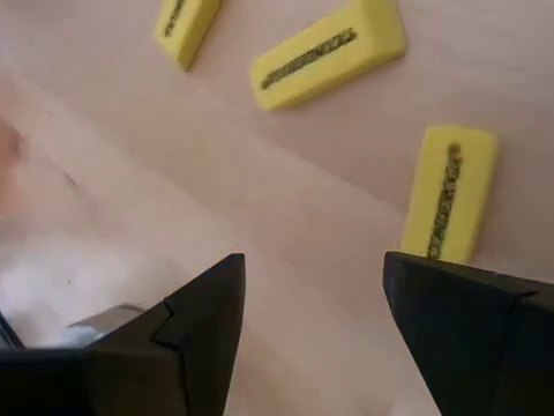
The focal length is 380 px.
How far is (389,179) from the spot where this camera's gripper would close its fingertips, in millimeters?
48

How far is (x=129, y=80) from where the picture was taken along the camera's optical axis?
212 mm

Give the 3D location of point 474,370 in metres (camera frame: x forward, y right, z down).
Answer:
(0.063, 0.034, 0.028)

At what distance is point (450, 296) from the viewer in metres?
0.071

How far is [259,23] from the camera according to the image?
0.155m

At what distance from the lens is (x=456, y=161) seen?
4.44 inches

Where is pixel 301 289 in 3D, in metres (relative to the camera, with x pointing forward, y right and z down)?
(0.168, 0.011, 0.036)

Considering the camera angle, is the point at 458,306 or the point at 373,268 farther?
the point at 373,268

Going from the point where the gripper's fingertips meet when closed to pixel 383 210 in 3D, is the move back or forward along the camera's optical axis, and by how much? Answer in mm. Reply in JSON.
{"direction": "forward", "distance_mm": 30}

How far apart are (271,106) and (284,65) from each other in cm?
1.6

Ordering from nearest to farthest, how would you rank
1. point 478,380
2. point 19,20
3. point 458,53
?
point 478,380
point 458,53
point 19,20

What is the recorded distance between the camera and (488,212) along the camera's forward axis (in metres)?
0.118

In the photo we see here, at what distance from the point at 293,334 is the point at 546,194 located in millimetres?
117

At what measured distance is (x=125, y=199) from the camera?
0.776 feet

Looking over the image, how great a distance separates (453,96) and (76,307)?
31.1cm

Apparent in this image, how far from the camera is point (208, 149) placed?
0.186 m

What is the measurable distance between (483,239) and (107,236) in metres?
0.228

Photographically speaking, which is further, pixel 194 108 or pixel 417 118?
pixel 194 108

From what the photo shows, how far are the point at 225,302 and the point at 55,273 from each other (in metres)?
0.292

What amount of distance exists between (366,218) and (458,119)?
0.048 metres

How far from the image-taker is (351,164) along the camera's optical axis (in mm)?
143

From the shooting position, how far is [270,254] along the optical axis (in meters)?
0.175

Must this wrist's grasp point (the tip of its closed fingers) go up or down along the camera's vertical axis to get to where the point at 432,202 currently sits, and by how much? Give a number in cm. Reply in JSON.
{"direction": "up", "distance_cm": 1.9}

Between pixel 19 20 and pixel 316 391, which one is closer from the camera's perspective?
pixel 316 391

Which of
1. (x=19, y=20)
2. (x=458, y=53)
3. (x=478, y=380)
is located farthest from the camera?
(x=19, y=20)

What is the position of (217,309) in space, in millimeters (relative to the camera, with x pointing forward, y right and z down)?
(81, -13, 22)

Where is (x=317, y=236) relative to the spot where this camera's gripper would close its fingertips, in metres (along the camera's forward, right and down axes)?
(0.049, 0.005, -0.006)
